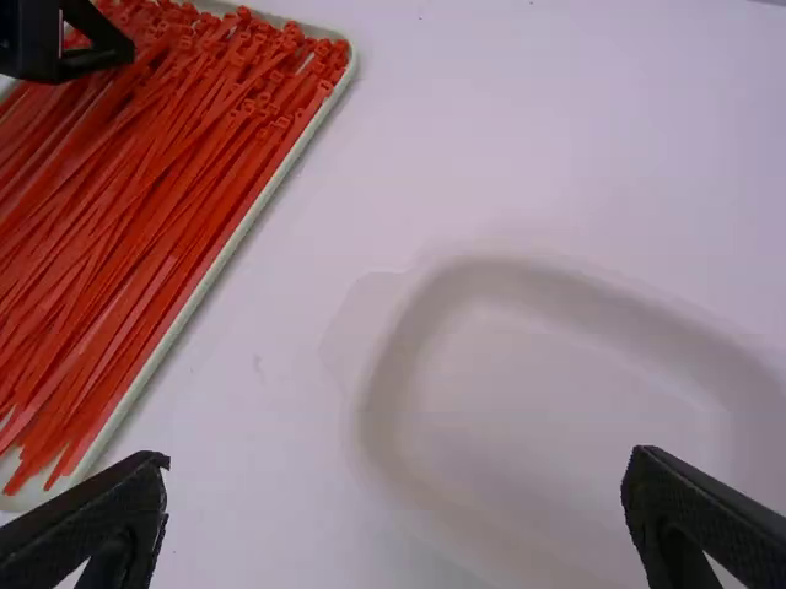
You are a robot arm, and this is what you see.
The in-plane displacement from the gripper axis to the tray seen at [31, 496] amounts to 7.9in to the left and 5.5in down.
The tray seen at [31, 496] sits 10.7in from the gripper's fingertips.
